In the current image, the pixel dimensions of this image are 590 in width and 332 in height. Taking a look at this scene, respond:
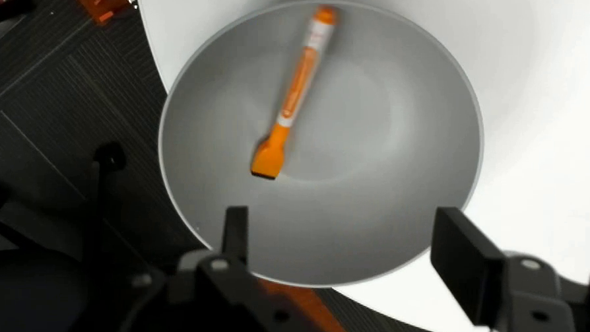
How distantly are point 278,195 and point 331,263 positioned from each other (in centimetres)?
6.2

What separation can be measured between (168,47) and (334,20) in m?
0.106

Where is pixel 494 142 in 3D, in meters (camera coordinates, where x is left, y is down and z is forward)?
(-0.131, -0.015, 0.334)

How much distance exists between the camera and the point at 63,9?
3.533 ft

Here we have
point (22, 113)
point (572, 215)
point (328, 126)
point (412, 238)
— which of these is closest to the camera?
point (412, 238)

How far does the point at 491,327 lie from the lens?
0.433ft

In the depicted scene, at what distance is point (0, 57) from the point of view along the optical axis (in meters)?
1.135

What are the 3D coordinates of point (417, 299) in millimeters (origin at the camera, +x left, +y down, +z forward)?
(-100, 110, 406)

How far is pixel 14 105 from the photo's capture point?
3.920 feet

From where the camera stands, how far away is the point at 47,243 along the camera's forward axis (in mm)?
1413

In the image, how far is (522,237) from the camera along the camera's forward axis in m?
0.372

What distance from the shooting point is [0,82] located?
3.823 feet

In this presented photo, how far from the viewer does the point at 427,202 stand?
29.9cm

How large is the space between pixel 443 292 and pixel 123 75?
3.221ft

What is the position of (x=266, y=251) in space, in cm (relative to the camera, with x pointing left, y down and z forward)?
(1.9, 5.8, 32.3)

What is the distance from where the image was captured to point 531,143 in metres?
0.334

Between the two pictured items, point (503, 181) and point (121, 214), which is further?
point (121, 214)

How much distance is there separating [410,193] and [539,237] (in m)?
0.125

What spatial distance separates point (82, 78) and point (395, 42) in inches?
41.81

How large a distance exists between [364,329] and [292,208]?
4.079 ft

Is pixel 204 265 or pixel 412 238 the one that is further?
pixel 412 238

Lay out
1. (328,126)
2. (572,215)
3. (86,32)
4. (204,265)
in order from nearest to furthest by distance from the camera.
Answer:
(204,265) < (328,126) < (572,215) < (86,32)

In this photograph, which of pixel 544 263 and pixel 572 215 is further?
pixel 572 215
